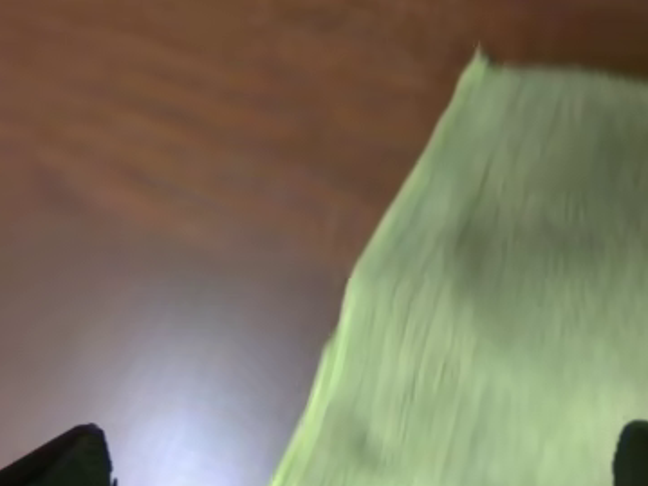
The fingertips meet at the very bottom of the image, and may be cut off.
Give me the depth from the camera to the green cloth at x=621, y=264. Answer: ~204 millimetres
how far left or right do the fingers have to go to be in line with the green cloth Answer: right: 93 millimetres
